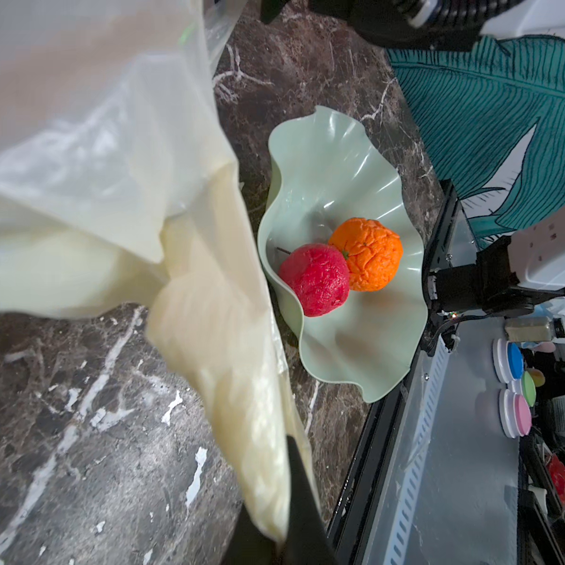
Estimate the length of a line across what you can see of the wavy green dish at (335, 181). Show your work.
True size ≈ 21.1 cm
Opposite edges: (295, 119), (390, 390)
Size in pixels = sqrt((390 - 295)^2 + (390 - 119)^2) = 287 px
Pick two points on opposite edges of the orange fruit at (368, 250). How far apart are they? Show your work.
True size ≈ 6.5 cm
Opposite edges: (353, 218), (386, 285)
Size in pixels = sqrt((386 - 353)^2 + (285 - 218)^2) = 75 px
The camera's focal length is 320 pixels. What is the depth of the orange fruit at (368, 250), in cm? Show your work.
Distance from the camera = focal length * true size / size in pixels = 320 * 6.5 / 75 = 27.7 cm
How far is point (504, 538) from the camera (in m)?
0.536
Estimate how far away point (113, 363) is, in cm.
17.8
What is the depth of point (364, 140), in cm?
30.6
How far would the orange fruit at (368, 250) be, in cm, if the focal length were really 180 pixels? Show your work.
Distance from the camera = focal length * true size / size in pixels = 180 * 6.5 / 75 = 15.6 cm
